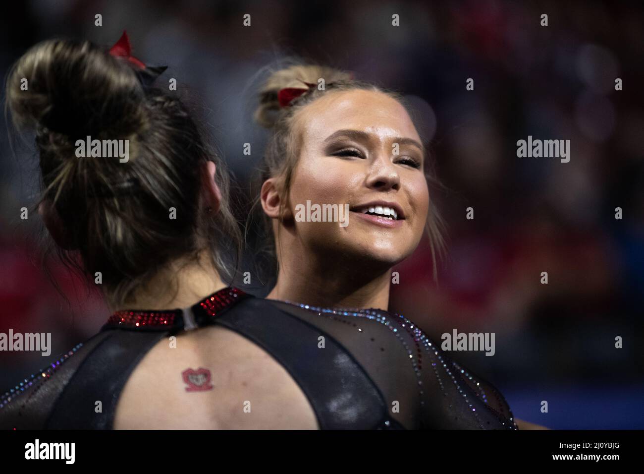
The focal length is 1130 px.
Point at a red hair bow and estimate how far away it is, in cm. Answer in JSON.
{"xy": [135, 62], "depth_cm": 108.5}
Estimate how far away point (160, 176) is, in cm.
105.4
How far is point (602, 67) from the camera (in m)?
1.579
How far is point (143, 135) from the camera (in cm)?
105.4
